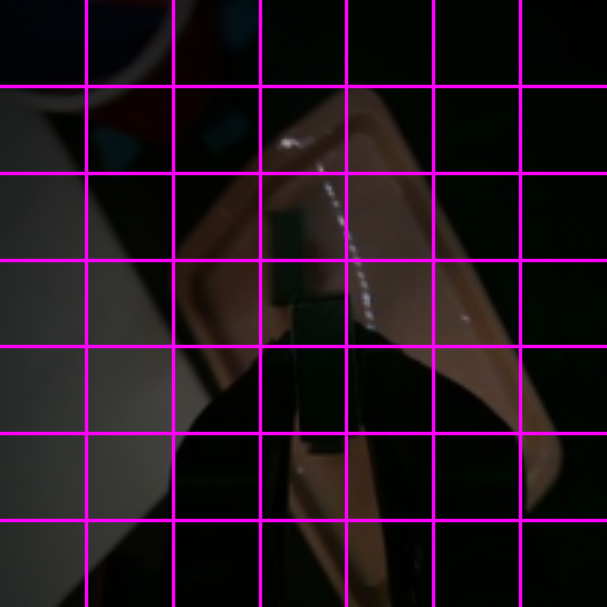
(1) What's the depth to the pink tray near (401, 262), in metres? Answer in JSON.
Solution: {"estimate_m": 0.214}
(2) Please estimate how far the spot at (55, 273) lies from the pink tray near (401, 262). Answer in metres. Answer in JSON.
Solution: {"estimate_m": 0.199}
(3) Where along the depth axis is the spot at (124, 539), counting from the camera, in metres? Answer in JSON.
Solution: {"estimate_m": 0.220}
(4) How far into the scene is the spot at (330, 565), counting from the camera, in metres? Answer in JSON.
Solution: {"estimate_m": 0.212}
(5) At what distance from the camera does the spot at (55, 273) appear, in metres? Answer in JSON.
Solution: {"estimate_m": 0.211}
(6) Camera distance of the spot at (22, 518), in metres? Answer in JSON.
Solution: {"estimate_m": 0.219}
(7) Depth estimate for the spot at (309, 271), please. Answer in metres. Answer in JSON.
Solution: {"estimate_m": 0.213}
